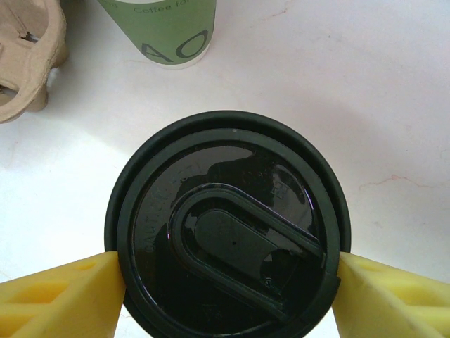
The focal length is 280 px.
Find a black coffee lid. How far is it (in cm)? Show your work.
Pixel: (227, 228)
Edges: (105, 224), (349, 224)
Apparent size = 349 − 105 = 244 px
Physical size ≈ 8.4 cm
Distance from the camera = focal length × physical size / apparent size = 280 × 8.4 / 244 = 9.6 cm
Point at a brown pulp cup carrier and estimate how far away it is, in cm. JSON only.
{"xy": [31, 24], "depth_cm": 20.7}
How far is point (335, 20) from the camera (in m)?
0.230
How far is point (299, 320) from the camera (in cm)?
8.2
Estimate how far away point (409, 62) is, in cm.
22.7
